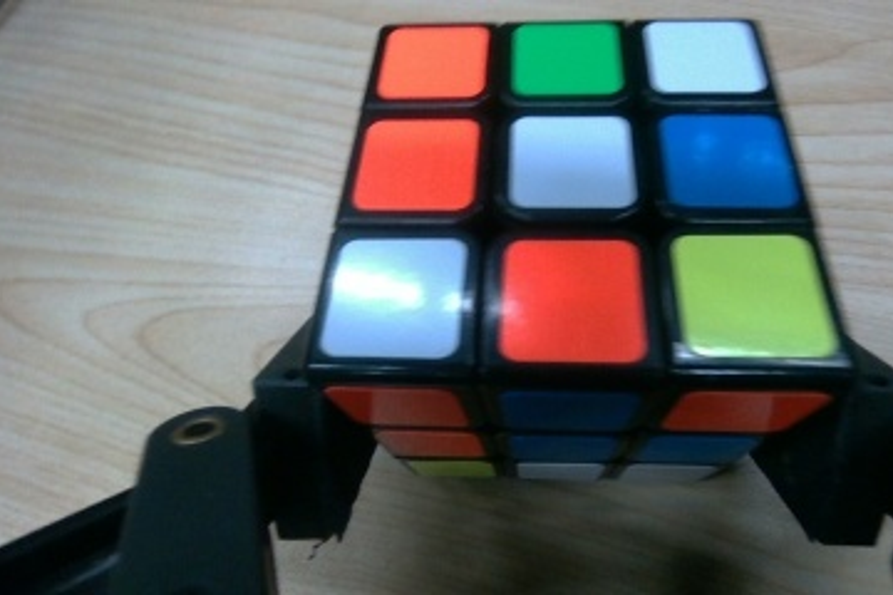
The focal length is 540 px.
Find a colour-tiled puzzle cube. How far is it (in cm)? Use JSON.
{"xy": [579, 318], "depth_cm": 5.4}
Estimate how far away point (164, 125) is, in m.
0.154
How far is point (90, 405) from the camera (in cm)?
11.6
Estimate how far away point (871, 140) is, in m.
0.137
